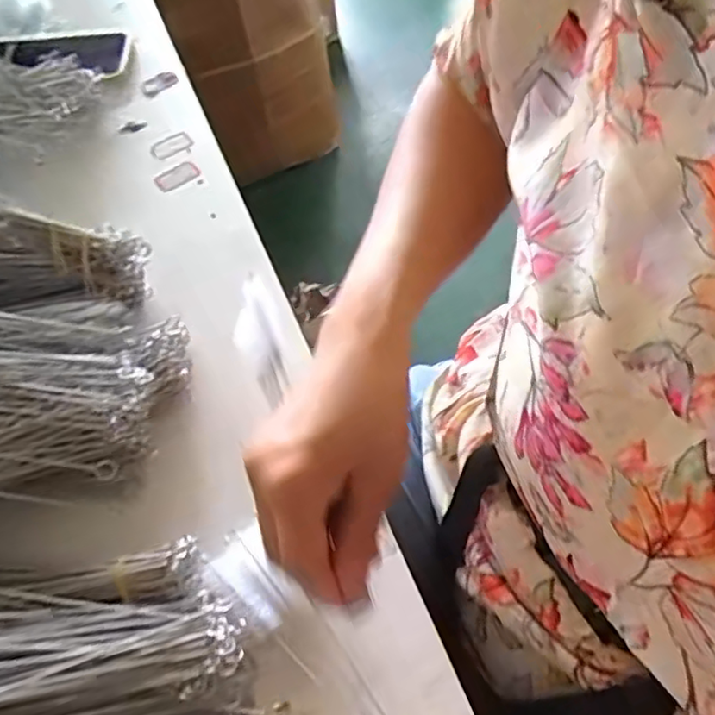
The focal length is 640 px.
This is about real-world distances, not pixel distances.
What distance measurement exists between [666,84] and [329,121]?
5.302 feet

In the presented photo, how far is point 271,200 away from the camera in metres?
1.57

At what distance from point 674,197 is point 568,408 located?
0.08 metres

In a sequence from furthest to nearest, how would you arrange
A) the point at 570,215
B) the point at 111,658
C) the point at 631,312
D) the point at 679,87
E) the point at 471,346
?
1. the point at 471,346
2. the point at 111,658
3. the point at 570,215
4. the point at 631,312
5. the point at 679,87

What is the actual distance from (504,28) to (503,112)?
3.7 centimetres

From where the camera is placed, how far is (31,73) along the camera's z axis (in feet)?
1.88

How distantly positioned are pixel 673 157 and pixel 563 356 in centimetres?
7.4

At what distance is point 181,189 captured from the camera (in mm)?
554

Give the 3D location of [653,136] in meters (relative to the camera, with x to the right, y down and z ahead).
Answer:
(0.089, -0.066, 0.188)

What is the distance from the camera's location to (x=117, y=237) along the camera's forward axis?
450 millimetres

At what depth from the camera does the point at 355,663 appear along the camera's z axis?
0.33 metres

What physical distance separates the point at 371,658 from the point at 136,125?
19.54 inches

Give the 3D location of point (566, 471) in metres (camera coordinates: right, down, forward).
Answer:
(0.078, 0.043, 0.231)

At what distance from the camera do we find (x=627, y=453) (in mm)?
211

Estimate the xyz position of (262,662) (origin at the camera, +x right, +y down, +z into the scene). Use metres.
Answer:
(-0.048, 0.158, 0.327)

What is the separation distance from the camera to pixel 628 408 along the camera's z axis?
20.9cm

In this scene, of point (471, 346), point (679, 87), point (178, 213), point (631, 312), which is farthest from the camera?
point (178, 213)

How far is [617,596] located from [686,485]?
6.3 cm

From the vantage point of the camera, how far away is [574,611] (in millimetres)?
300

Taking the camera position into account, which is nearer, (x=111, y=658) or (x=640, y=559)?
(x=640, y=559)

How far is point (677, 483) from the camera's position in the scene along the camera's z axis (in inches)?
7.86

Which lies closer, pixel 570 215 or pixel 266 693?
pixel 570 215

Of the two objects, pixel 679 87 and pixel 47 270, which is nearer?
pixel 679 87
